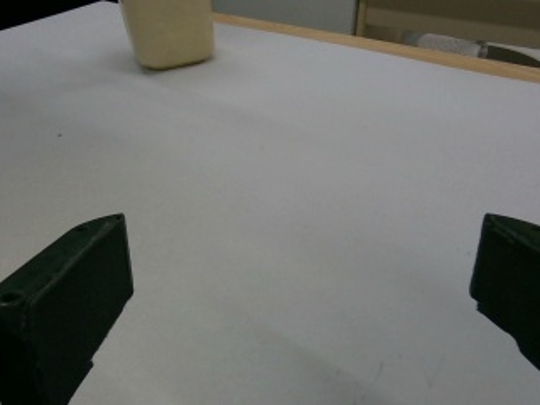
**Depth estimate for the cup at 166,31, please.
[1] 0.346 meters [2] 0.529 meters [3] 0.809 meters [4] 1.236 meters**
[1]

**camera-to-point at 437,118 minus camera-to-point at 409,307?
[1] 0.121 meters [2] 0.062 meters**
[1]

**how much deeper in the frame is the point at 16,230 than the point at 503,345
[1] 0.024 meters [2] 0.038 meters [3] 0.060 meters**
[3]

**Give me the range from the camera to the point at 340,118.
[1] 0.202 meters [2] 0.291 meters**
[2]

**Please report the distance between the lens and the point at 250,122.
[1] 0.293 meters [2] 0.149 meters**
[1]

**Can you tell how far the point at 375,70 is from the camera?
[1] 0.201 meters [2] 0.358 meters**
[2]

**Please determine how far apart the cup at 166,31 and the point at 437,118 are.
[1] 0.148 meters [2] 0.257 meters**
[2]

